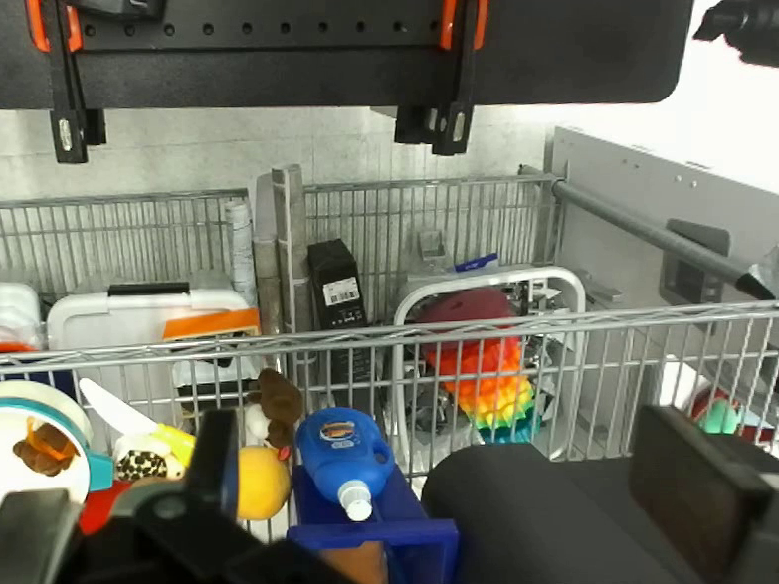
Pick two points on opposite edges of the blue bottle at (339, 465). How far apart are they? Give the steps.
Physical span ≈ 7.0 cm
Edges: (312, 480), (385, 442)
Span in the image = √((385 - 312)² + (480 - 442)²) = 82 px
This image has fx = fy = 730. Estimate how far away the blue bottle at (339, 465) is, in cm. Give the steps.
Distance from the camera = focal length · physical span / span in the image = 730 · 7.0 / 82 = 62.3 cm
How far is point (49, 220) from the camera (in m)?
1.195
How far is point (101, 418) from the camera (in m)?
0.662
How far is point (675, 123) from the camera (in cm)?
106.4
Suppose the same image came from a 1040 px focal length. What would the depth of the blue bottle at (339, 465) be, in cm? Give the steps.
Distance from the camera = focal length · physical span / span in the image = 1040 · 7.0 / 82 = 88.8 cm
